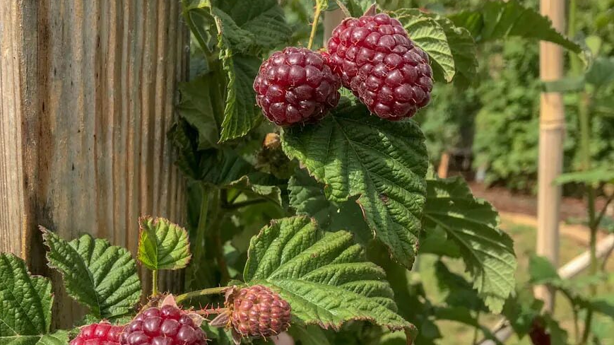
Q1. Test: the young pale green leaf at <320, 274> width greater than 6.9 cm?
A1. no

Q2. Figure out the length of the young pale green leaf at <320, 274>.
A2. 5.6 cm or so.

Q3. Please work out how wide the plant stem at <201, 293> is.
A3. roughly 0.2 cm

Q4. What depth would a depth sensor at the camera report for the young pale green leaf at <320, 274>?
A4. Around 31.4 cm.

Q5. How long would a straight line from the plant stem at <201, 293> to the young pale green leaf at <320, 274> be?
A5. Just about 3.7 cm.

